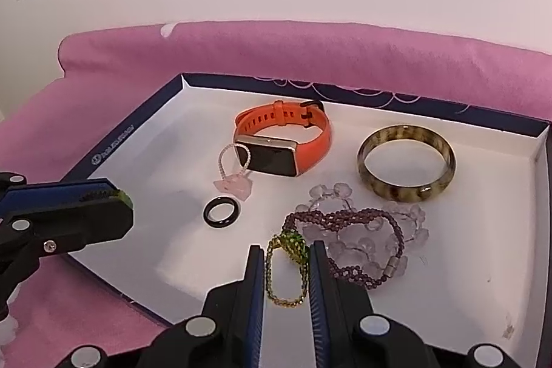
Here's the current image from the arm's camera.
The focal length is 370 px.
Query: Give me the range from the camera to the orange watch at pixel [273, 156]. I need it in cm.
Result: 22.9 cm
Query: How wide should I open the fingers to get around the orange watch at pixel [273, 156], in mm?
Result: 62 mm
